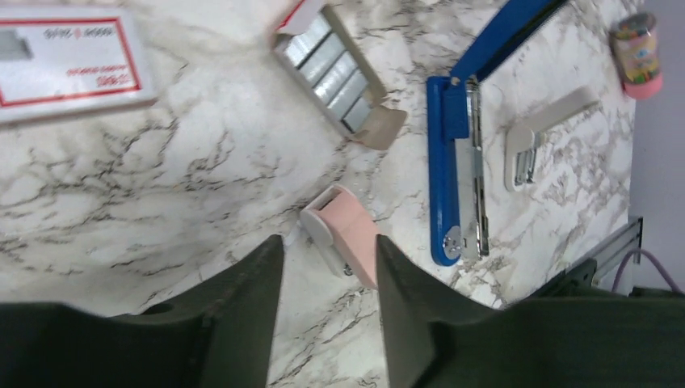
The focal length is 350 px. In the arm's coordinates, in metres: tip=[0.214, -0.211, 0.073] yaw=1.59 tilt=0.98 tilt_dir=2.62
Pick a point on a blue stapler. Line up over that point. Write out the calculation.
Blue stapler: at (457, 190)
Spot straight below the gripper: (267, 225)
Error right in the image ≈ 0.155 m
Error up in the image ≈ 0.015 m
Image right, in the arm's axes = (cos(yaw), sin(yaw)) = (cos(1.59), sin(1.59)) = (-0.019, 1.000)
Image up, in the arm's axes = (-sin(yaw), cos(yaw)) = (-1.000, -0.019)
Move = error right * image right + error up * image up = 0.155 * (-0.019, 1.000) + 0.015 * (-1.000, -0.019) = (-0.018, 0.155) m
New position = tip + move = (0.214, -0.211) + (-0.018, 0.155) = (0.196, -0.056) m
Distance to move = sqrt((-0.018)^2 + 0.155^2) = 0.156 m
Lined up to begin with (within 0.02 m)? 0.156 >= 0.02, so no
